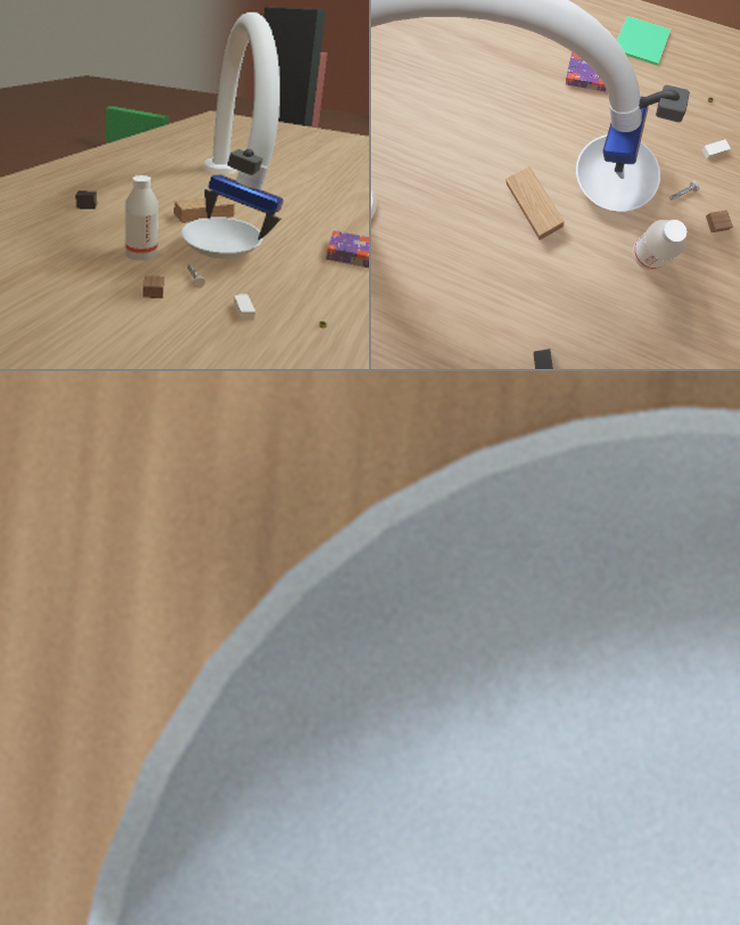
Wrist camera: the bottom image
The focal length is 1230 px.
How far does the spot at pixel (555, 634) sit from the bowl seen at (659, 828) (millimeters)?
=> 32 millimeters.
How much distance separates the camera from the bowl seen at (659, 828) (millimeters)?
=> 169 millimeters.
Estimate the camera's range to the spot at pixel (250, 891). Answer in millimeters.
=> 156 millimeters.
I want to know how far the spot at pixel (47, 863) is from the camera. Answer in millimeters.
=> 171 millimeters.
What is the distance between the camera and the spot at pixel (388, 651) (millimeters)?
=> 156 millimeters.
Straight-line distance, the spot at pixel (388, 651) to the spot at pixel (47, 863) (millimeters)?
=> 54 millimeters.
Check whether the distance from the camera to the spot at pixel (184, 651) is below 300 millimeters.
=> Yes.
